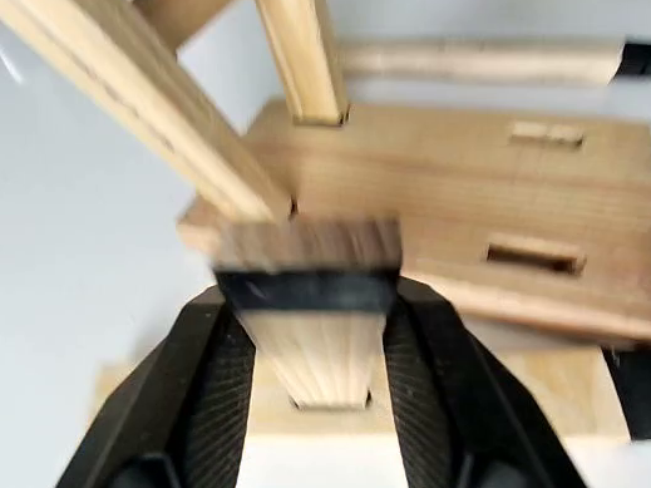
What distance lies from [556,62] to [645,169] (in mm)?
105

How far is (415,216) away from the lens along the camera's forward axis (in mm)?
179

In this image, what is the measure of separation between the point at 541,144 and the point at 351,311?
17.1 centimetres

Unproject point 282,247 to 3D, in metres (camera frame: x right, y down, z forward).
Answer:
(-0.007, 0.001, 0.065)

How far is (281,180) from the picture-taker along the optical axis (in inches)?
8.08

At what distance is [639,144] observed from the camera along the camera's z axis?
19.1 cm

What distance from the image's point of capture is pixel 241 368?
0.077 m

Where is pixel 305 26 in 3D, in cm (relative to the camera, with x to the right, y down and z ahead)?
(-1.1, -11.5, 20.8)

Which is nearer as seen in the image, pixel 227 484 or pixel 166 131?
pixel 227 484

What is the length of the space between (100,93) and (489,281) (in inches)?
6.20

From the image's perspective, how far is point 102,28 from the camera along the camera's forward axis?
104mm

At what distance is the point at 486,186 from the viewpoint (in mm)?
185

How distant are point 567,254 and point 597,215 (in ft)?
0.083

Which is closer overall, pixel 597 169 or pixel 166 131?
pixel 166 131

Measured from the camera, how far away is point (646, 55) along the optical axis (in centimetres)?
23.2

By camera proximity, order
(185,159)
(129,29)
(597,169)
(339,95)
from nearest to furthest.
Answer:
(129,29), (185,159), (597,169), (339,95)

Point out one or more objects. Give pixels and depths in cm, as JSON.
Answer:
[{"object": "short bar", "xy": [316, 355], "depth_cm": 8.9}]

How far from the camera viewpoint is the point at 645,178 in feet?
0.587
